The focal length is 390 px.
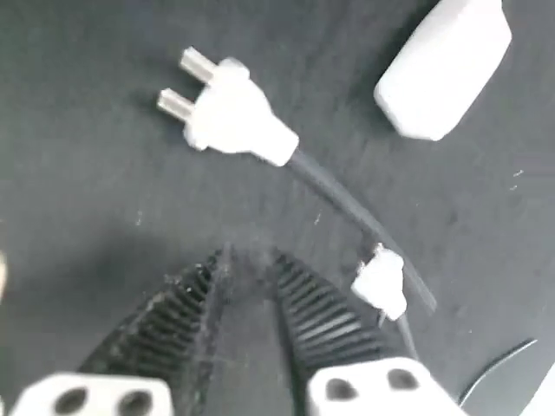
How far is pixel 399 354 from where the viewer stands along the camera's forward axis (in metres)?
0.086

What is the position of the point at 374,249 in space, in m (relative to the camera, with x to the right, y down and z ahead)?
(0.050, 0.023, 0.194)

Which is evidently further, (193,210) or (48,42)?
(193,210)

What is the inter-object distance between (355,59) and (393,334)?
0.161 m

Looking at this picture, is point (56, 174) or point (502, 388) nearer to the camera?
point (56, 174)

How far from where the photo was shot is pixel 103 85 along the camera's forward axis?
11.0 centimetres

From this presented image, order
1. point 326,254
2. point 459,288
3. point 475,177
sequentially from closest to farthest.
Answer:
point 326,254 → point 475,177 → point 459,288

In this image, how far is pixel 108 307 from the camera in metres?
0.136

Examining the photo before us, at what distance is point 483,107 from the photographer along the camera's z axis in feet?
0.628

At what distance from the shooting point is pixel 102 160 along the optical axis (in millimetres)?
117

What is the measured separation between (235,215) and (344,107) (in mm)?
59

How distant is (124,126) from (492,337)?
31.2 centimetres

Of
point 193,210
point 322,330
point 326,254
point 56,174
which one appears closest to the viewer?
point 322,330

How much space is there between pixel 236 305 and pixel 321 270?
0.142 ft

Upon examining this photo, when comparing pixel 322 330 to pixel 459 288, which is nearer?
pixel 322 330

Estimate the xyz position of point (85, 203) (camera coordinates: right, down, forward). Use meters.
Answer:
(-0.057, 0.000, 0.119)

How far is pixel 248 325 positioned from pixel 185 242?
54 mm

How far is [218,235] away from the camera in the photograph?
147mm

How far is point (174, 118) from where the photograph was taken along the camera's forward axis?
12.2 centimetres

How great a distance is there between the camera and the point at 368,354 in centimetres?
8.6

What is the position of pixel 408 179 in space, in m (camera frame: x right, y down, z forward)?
(0.064, -0.011, 0.186)

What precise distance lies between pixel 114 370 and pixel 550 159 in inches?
10.41

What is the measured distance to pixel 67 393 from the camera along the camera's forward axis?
7.1 cm
